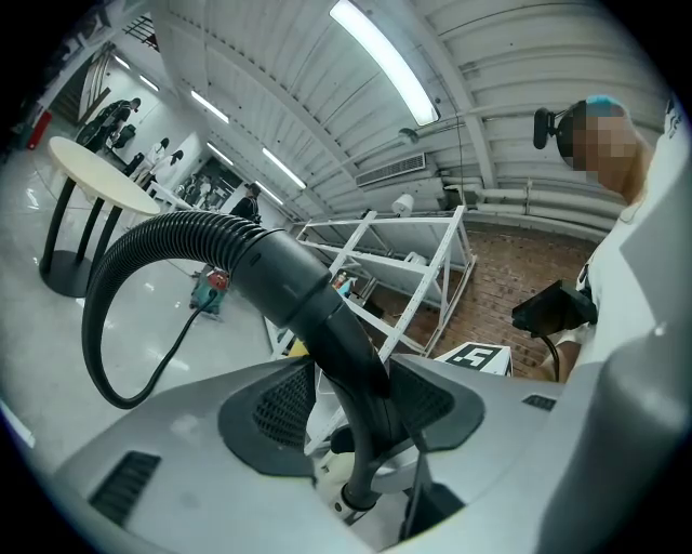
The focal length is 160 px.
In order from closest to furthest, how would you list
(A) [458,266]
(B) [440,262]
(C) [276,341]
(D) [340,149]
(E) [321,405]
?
(B) [440,262] → (E) [321,405] → (A) [458,266] → (C) [276,341] → (D) [340,149]

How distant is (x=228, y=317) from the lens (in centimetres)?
174.5

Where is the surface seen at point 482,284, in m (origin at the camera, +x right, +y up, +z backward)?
(1.206, -0.066, -1.274)

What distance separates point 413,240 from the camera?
1563 millimetres

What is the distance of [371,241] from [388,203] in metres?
0.748

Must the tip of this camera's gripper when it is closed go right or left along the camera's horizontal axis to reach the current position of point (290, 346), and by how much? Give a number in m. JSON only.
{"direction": "left", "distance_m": 0.678}

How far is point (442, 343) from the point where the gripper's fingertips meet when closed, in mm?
1475

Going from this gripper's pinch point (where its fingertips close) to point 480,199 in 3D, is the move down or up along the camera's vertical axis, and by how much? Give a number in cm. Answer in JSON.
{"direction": "up", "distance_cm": 85.8}

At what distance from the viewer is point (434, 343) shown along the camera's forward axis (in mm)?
1237

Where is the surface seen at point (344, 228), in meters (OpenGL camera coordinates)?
(-0.104, 0.712, -2.369)

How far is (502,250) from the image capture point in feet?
4.186

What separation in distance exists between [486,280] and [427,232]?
726mm

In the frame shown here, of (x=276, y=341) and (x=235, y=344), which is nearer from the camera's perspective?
(x=235, y=344)

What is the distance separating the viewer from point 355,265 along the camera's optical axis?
183.2 centimetres

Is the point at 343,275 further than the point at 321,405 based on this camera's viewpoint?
Yes

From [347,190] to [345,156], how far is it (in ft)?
3.244

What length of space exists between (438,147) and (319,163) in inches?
90.18

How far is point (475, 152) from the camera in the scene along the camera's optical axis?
1234 millimetres

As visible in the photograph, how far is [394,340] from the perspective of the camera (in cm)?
86.0

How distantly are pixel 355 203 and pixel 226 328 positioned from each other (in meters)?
3.381

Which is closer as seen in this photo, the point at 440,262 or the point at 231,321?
the point at 440,262

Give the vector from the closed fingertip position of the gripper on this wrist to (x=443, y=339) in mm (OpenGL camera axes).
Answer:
(792, -488, -1154)

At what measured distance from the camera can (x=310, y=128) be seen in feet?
6.074

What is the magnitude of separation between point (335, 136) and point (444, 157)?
1619mm

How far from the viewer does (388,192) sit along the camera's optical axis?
214.9 centimetres

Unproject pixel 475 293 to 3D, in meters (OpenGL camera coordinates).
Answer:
(1.123, -0.154, -1.283)

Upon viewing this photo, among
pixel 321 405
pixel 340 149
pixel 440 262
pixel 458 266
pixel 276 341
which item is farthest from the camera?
pixel 340 149
